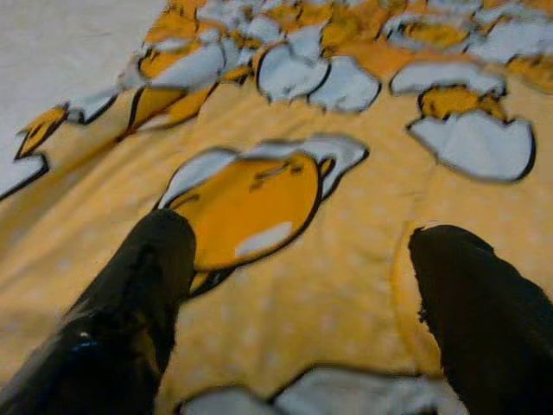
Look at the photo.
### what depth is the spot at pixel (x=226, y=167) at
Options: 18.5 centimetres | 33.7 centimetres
33.7 centimetres

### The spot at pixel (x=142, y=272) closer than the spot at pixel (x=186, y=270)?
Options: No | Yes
Yes

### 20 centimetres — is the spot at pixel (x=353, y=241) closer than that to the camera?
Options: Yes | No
No

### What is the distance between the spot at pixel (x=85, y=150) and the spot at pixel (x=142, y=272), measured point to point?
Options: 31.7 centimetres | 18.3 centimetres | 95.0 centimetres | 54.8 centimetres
31.7 centimetres

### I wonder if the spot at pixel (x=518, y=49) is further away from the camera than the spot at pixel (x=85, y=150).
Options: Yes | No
Yes

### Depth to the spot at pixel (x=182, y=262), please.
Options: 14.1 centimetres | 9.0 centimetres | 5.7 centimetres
9.0 centimetres

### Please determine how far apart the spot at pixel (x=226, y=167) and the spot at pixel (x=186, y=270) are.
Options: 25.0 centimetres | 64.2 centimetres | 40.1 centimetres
25.0 centimetres

